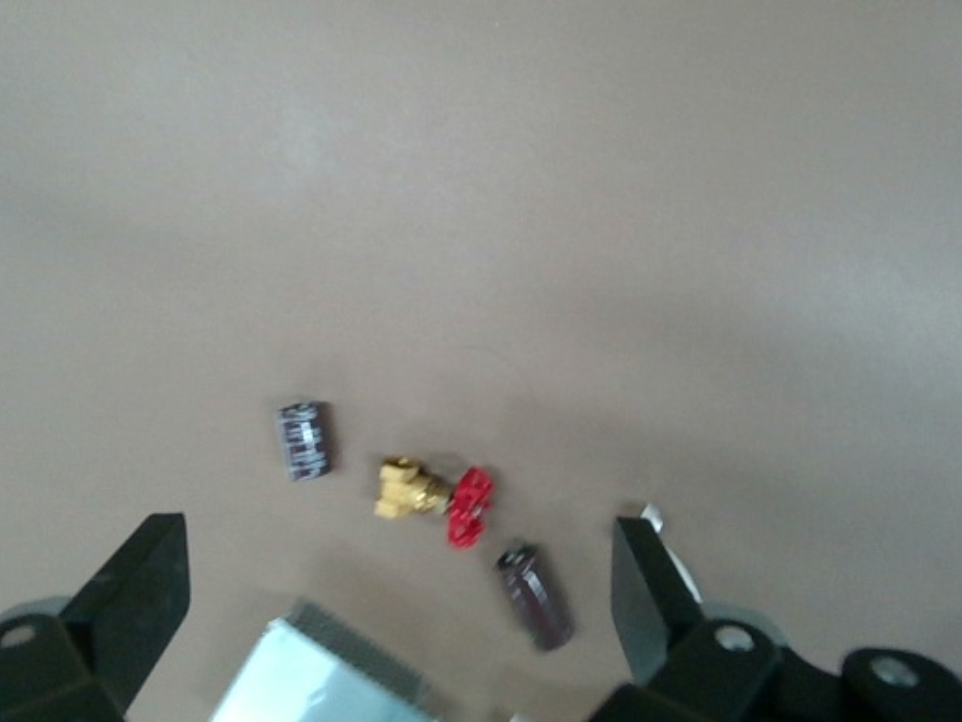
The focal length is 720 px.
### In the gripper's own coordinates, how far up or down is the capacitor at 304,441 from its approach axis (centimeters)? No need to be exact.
Down: 7 centimeters.

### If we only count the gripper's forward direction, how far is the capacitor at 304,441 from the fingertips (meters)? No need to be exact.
About 0.31 meters.

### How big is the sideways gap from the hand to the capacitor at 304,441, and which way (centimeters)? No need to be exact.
Left: 8 centimeters.

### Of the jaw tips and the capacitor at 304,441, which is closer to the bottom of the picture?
The jaw tips.

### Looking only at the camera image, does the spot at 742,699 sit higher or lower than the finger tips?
Lower.

